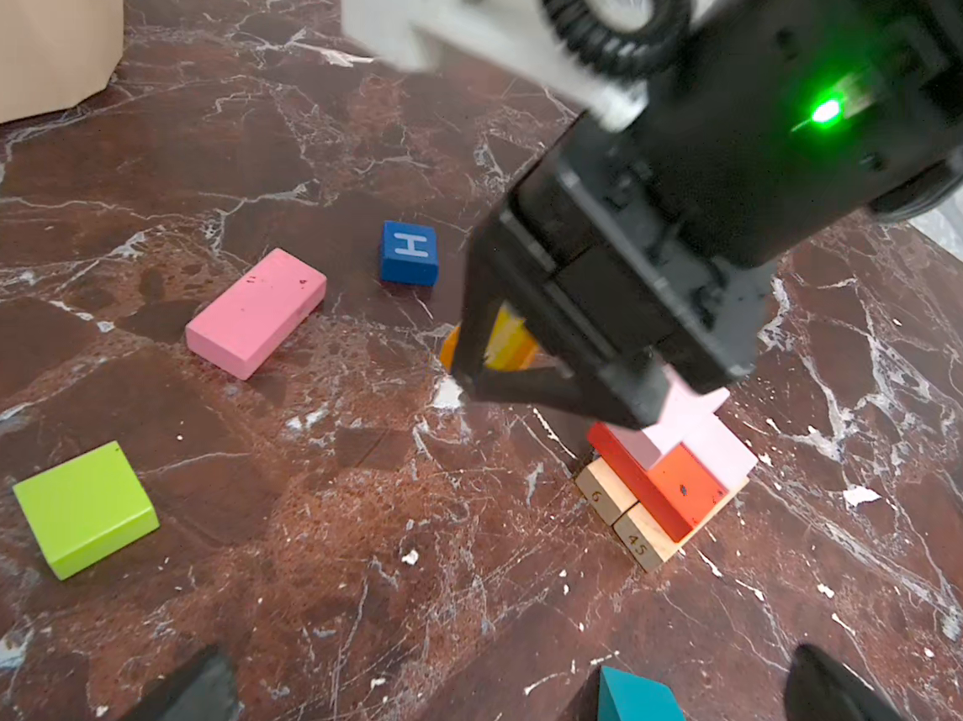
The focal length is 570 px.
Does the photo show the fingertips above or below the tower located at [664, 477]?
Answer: Below.
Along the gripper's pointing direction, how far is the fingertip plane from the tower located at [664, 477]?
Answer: Approx. 5.4 in.
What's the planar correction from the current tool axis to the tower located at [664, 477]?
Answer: Right by 2.7 in / down by 2.8 in.
